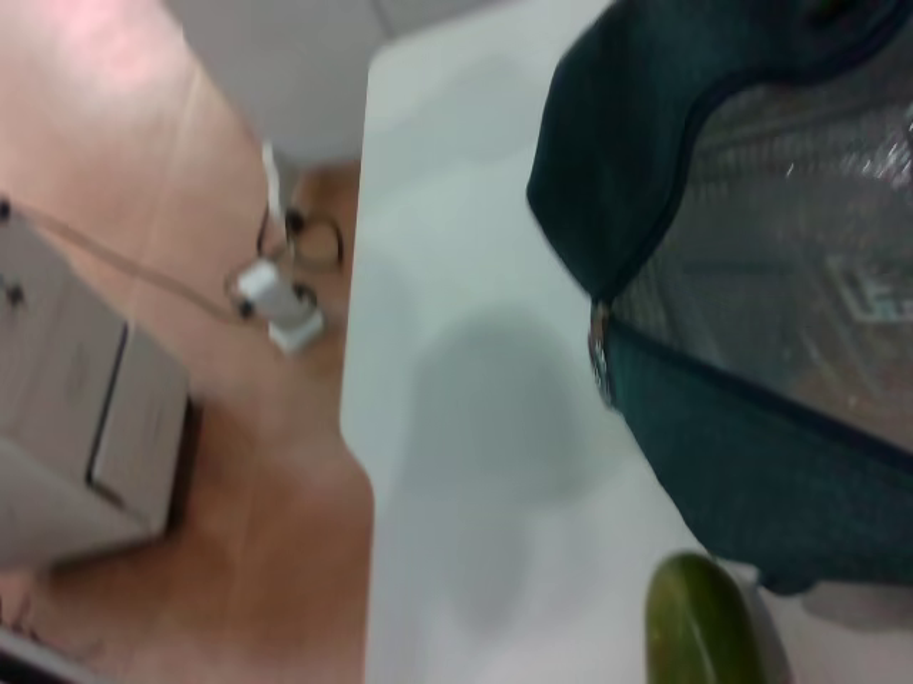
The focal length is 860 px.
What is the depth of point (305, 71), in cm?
161.7
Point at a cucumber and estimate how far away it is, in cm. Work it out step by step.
Location: (702, 641)
Edge pixels: (646, 618), (749, 618)
Apparent size = 749 - 646 = 103 px
True size ≈ 3.8 cm
Distance = focal length * true size / apparent size = 860 * 3.8 / 103 = 31.7 cm
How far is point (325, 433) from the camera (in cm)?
168.2
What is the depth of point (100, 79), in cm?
292.5
